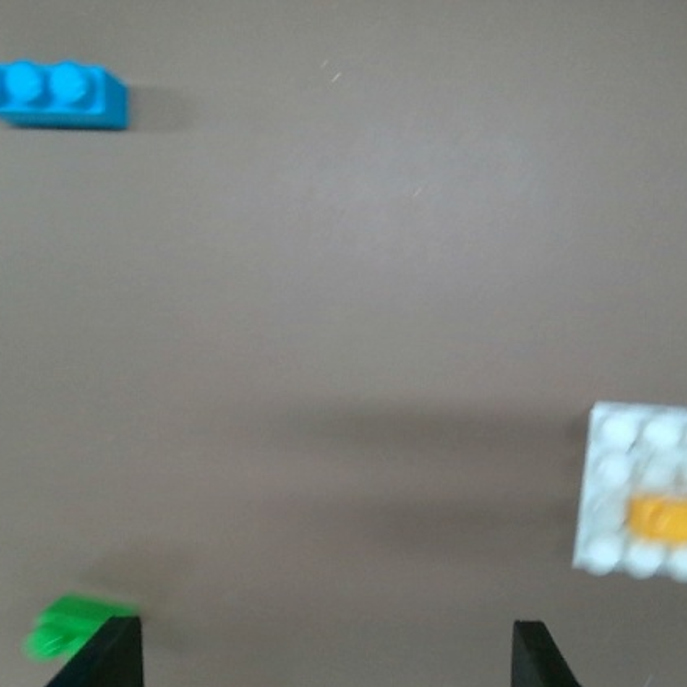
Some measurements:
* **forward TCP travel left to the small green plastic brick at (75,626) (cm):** 33
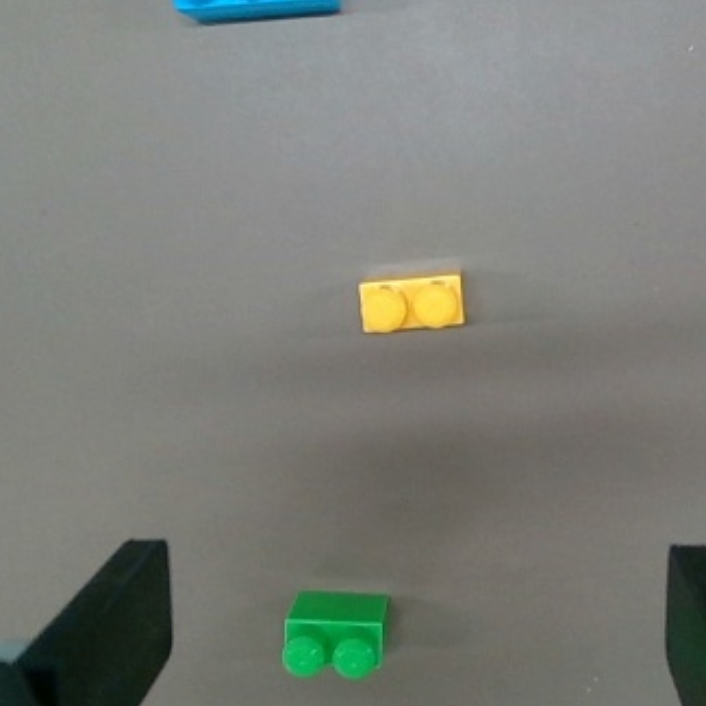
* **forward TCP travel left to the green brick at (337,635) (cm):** 35
